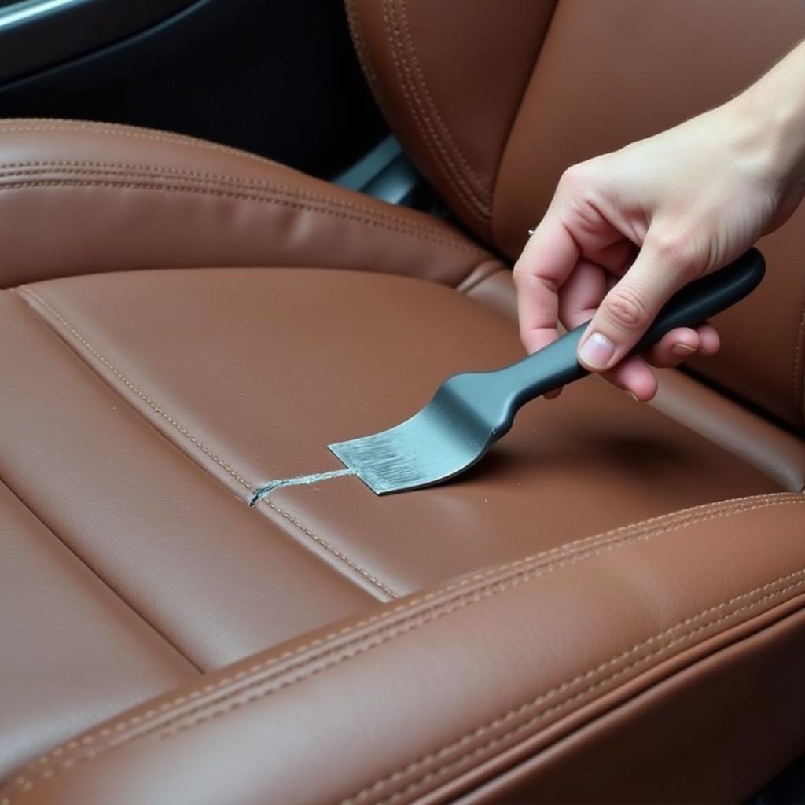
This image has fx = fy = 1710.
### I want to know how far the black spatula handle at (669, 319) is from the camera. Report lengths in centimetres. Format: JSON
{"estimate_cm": 69.7}

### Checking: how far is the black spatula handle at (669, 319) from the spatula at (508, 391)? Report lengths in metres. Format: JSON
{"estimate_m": 0.072}

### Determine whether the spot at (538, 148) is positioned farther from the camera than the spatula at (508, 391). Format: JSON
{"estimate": true}

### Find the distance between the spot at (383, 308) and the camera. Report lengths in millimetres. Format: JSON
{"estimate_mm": 818}

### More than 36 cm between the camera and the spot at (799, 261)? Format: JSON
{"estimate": true}

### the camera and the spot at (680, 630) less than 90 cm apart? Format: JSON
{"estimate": true}

